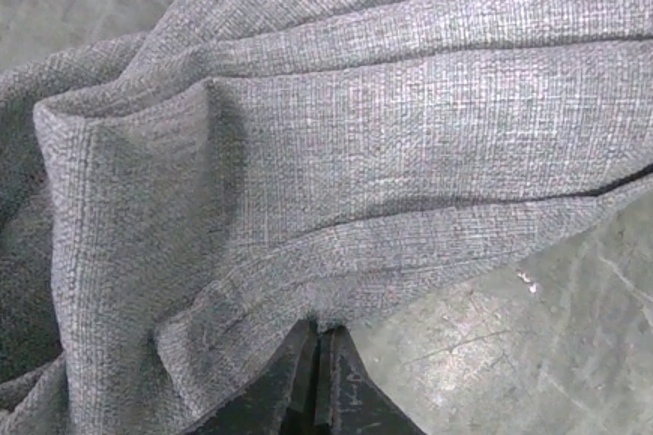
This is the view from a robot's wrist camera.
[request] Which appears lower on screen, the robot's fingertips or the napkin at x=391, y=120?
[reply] the robot's fingertips
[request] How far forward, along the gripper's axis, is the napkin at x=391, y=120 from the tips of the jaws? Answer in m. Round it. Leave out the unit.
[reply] 0.02
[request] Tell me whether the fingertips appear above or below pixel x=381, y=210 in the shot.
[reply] below
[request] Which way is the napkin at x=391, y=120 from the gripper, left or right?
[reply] right
